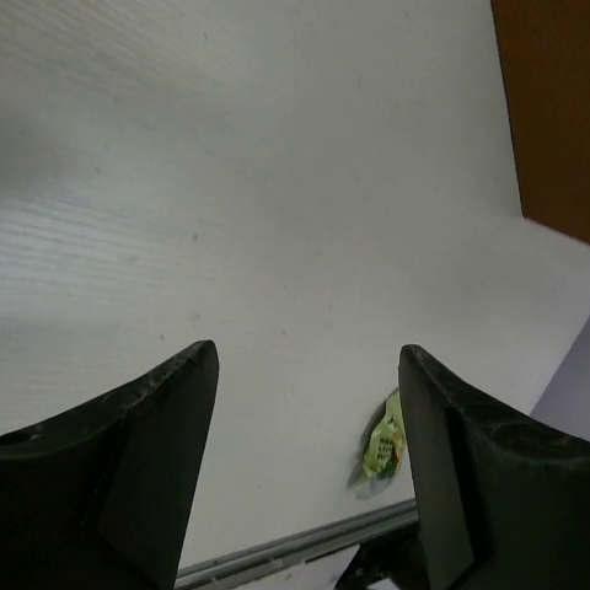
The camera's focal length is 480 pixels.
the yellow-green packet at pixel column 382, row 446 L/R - Right
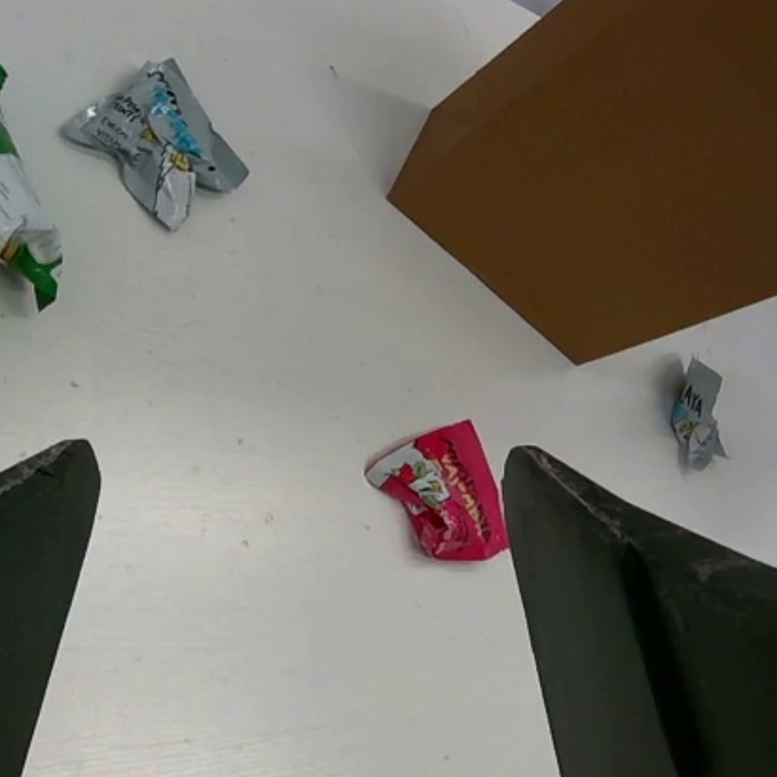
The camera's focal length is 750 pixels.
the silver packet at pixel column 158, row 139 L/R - Left
